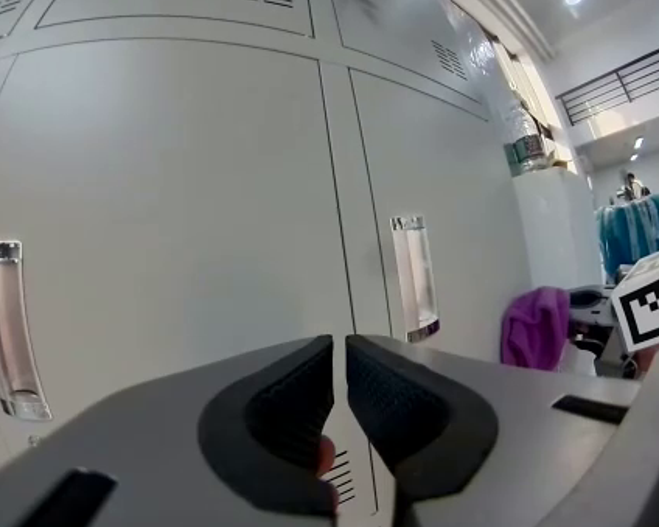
(1) Tell me the distance from the viewpoint to the surface at (355, 232). Measure in centimeters. Just the number.
Solution: 16.8
(2) What distance is the surface at (275, 25) from the camera at in centimeters? Just the number.
Solution: 13.9
(3) Find the distance between the surface at (435, 174) and the camera. Measure in centimeters. Just the number.
Solution: 21.1
